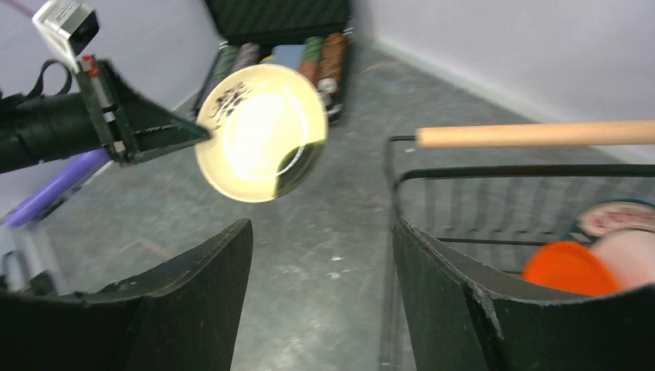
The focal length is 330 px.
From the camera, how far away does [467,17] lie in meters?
0.497

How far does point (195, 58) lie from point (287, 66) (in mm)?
254

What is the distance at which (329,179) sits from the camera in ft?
1.752

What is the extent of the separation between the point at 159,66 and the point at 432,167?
608 mm

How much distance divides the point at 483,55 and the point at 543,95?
0.357ft

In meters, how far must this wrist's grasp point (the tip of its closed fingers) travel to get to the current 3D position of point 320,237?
0.344

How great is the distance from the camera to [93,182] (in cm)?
67.1

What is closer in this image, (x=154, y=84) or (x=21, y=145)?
(x=21, y=145)

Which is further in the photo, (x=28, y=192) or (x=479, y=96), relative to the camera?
(x=28, y=192)

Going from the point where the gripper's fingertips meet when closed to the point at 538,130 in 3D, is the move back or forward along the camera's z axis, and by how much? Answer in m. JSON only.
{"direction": "forward", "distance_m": 0.117}

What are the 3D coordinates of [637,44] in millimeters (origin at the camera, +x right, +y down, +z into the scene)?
(343, -156, 366)

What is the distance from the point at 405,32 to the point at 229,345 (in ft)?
2.064

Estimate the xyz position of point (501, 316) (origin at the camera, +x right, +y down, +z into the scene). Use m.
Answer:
(0.031, 0.023, 0.058)

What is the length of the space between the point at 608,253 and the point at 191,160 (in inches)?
24.34

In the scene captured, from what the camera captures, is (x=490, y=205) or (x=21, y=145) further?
(x=490, y=205)

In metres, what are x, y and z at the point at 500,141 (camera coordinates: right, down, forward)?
(0.144, -0.037, 0.273)

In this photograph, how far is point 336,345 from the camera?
0.412 m

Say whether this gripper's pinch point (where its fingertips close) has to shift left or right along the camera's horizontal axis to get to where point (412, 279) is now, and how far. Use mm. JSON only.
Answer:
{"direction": "right", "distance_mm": 32}

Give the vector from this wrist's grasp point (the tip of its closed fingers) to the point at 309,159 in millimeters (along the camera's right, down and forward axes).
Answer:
(-16, -45, 196)

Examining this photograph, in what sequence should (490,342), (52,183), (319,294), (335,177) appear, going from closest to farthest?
(490,342) → (319,294) → (335,177) → (52,183)

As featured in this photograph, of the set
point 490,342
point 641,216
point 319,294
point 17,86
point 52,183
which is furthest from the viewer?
point 52,183

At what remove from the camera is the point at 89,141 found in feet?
1.020

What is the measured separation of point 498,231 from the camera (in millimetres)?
431

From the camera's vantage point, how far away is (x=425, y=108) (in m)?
0.557

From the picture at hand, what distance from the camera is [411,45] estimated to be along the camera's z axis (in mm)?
622

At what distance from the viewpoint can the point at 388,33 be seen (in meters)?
0.649
